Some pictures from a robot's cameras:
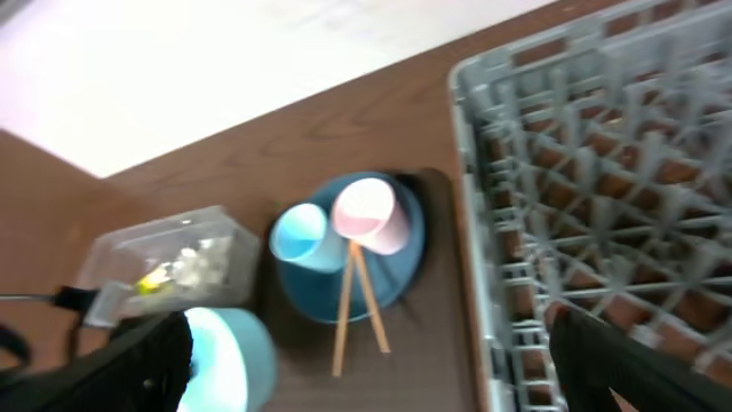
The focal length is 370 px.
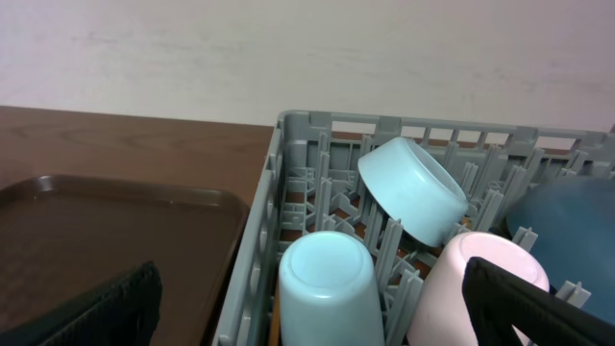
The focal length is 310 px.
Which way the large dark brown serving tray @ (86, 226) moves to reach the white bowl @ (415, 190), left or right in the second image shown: right.
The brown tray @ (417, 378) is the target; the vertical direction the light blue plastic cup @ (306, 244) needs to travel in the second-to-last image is down.
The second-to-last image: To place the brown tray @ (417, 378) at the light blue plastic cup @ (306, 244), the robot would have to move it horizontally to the left in the image.
